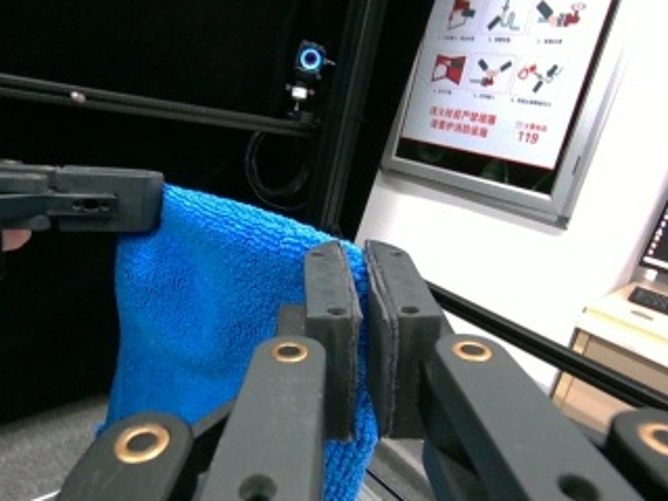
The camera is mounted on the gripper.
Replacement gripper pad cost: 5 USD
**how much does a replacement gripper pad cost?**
A replacement gripper pad costs 5 USD.

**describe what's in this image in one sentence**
A dark robotic gripper pinches a blue towel that a second gripper holds on the left, with a black backdrop, a wall-mounted poster and a desk behind.

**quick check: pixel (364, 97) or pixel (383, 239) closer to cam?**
Pixel (364, 97).

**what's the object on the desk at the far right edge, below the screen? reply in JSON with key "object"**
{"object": "keyboard"}

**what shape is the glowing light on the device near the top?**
A ring

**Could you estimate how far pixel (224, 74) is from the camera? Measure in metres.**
1.160 m.

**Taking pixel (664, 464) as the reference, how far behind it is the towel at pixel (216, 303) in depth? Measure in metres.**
0.117 m.

